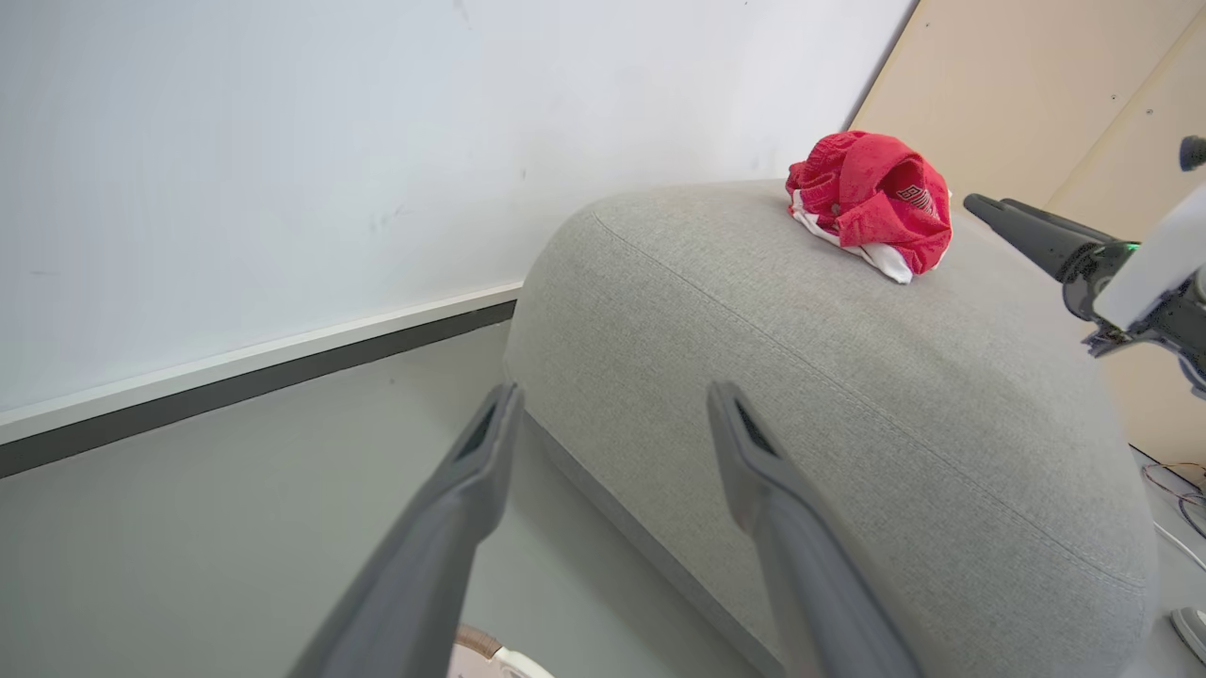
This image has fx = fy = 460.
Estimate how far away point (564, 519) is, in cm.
54.8
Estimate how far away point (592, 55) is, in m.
0.60
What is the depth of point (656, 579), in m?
0.52
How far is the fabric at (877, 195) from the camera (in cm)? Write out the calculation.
Real size ~ 15.8 cm
Edge pixels: (792, 164), (950, 222)
Apparent size = sqrt((950 - 792)**2 + (222 - 164)**2) = 168 px
Depth = focal length * real size / apparent size = 460 * 15.8 / 168 = 43.3 cm
